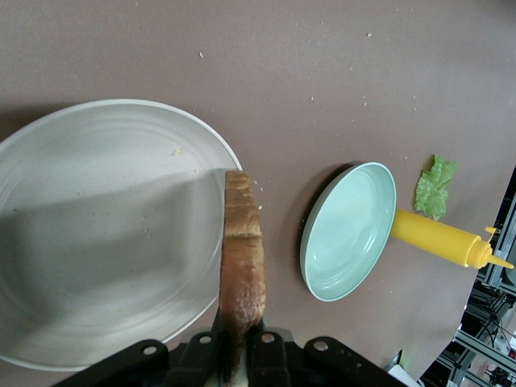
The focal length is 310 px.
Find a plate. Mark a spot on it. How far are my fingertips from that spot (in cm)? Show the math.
Where the fingertips would meet: at (241, 314), depth ≈ 16.4 cm
Plate: at (350, 219), depth ≈ 45.2 cm
Ahead = object depth - fingertip depth = 45.2 - 16.4 = 28.8 cm
Right of the fingertips ≈ 14.0 cm
Down from the fingertips ≈ -2.9 cm
Straight-line distance = √(ahead² + right² + down²) = √(28.8² + 14.0² + (-2.9)²) = 32.2 cm
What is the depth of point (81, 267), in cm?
21.3
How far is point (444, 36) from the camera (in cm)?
48.4
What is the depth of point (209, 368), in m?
0.10
